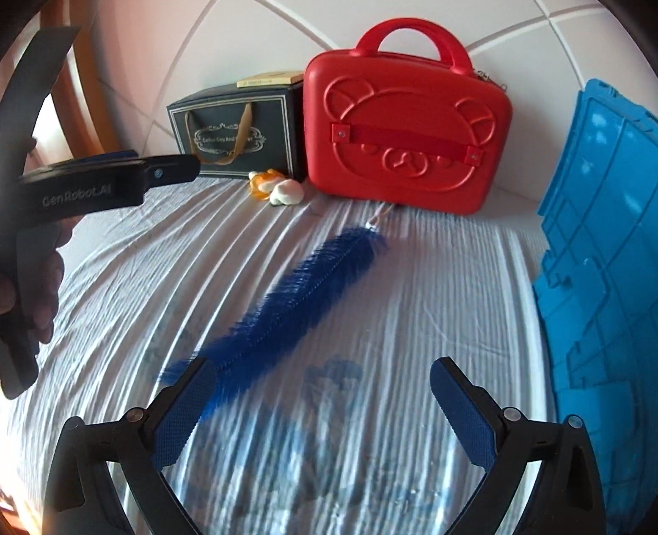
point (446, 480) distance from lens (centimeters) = 16.5
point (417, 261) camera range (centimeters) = 33.5
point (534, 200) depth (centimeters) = 46.3
